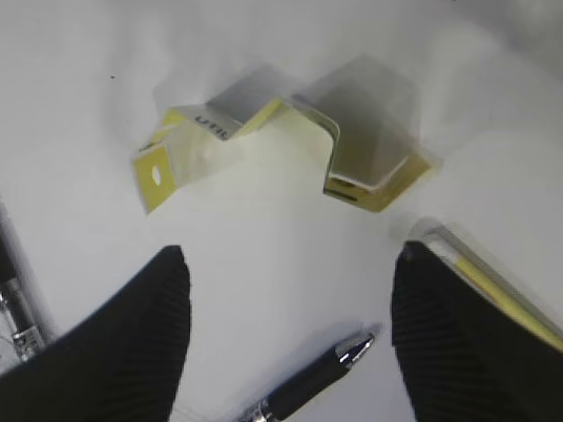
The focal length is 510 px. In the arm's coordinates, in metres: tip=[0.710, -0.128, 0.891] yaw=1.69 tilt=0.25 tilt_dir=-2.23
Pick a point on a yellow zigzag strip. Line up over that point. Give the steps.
Yellow zigzag strip: pixel (366, 195)
Where the gripper would land: (323, 155)
Offset right in the picture ≈ 0.018 m
Offset up in the picture ≈ -0.010 m
Picture right, in the arm's axes = (cos(yaw), sin(yaw)) = (cos(1.69), sin(1.69)) = (-0.119, 0.993)
Picture up, in the arm's axes = (-sin(yaw), cos(yaw)) = (-0.993, -0.119)
Move = offset right × picture right + offset up × picture up = 0.018 × (-0.119, 0.993) + (-0.010) × (-0.993, -0.119) = (0.008, 0.019) m
New position = tip + move = (0.710, -0.128) + (0.008, 0.019) = (0.718, -0.109) m
Length of the move = √(0.008² + 0.019²) = 0.021 m
Already lined up (within 0.02 m)? 0.021 ≥ 0.02, so no
